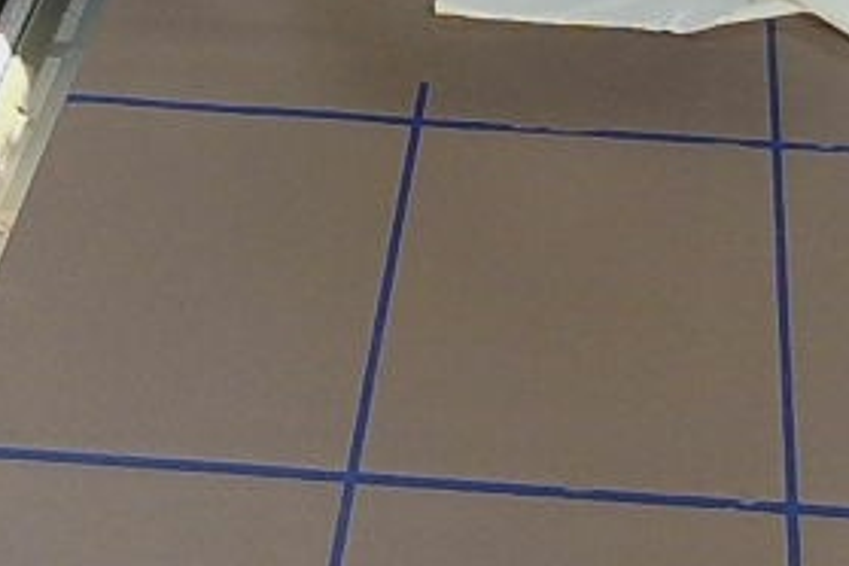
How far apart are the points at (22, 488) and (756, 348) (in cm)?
69.1
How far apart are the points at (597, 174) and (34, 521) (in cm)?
63.1
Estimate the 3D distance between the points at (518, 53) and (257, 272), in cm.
39.0
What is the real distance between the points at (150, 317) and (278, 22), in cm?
39.8
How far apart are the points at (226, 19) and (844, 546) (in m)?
0.90
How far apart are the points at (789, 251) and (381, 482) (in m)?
0.47
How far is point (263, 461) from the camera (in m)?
1.03
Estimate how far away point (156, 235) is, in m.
1.17
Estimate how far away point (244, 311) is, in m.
1.12
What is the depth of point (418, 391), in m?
1.07
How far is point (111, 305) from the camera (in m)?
1.12
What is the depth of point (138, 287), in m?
1.14
